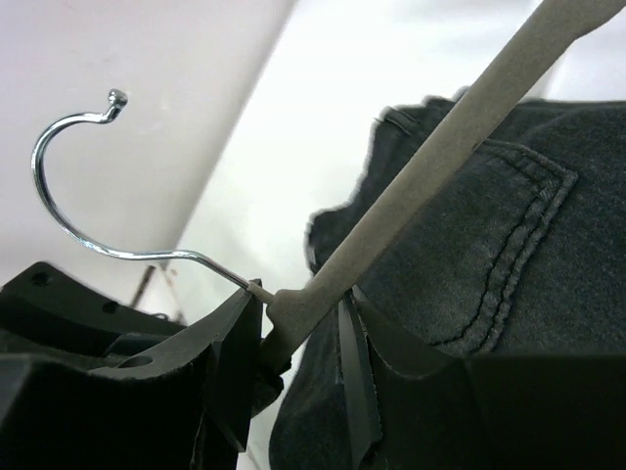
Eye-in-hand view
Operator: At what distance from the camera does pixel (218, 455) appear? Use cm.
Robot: 8.3
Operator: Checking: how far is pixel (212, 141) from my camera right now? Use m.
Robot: 0.718
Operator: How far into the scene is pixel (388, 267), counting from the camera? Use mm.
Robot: 270
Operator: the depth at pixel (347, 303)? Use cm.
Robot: 12.1
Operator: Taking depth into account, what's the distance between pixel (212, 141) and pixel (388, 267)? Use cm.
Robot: 54.7
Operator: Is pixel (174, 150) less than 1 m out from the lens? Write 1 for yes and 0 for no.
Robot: 1
